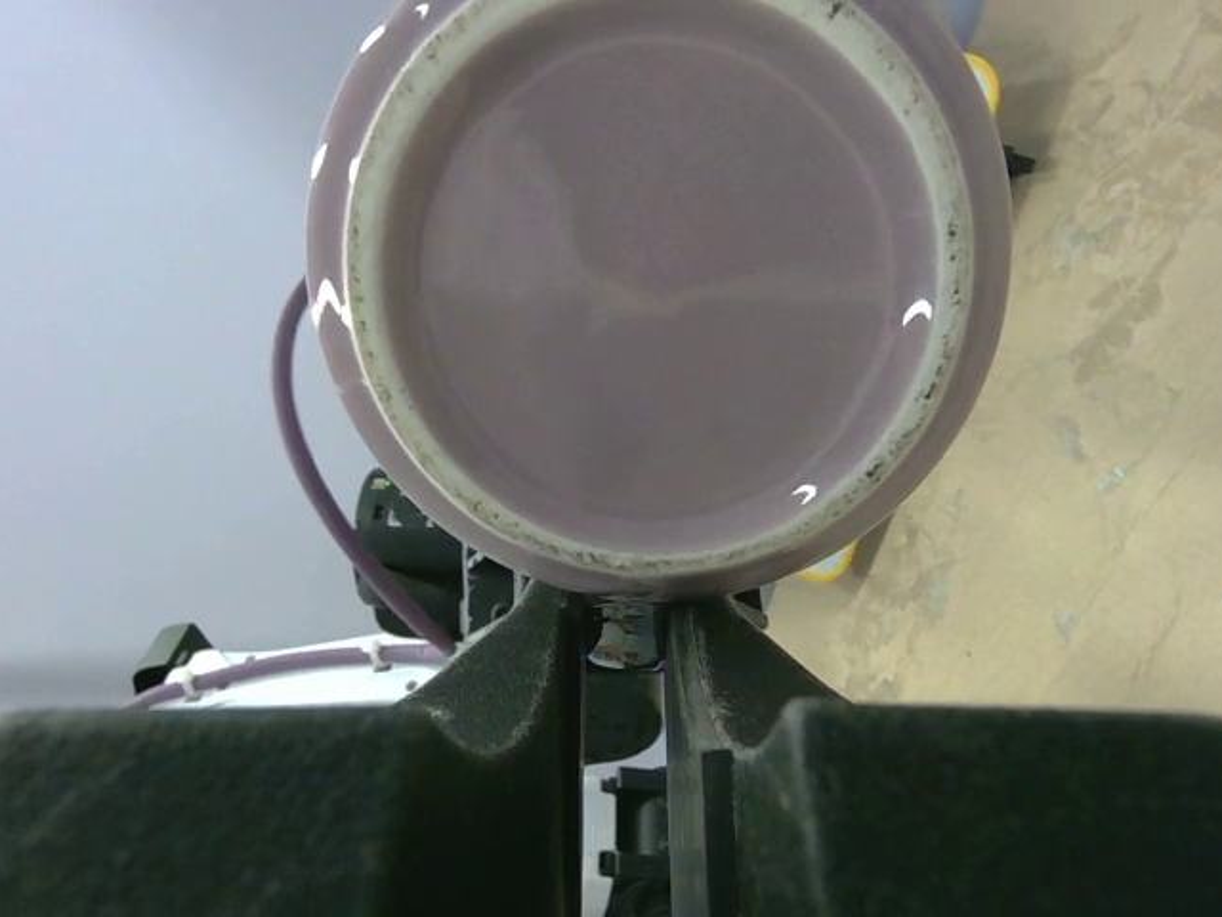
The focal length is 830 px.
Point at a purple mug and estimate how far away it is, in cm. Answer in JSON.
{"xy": [659, 201], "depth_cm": 9.1}
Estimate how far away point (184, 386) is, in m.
0.667
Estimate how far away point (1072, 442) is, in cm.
40.6
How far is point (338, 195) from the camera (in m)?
0.089
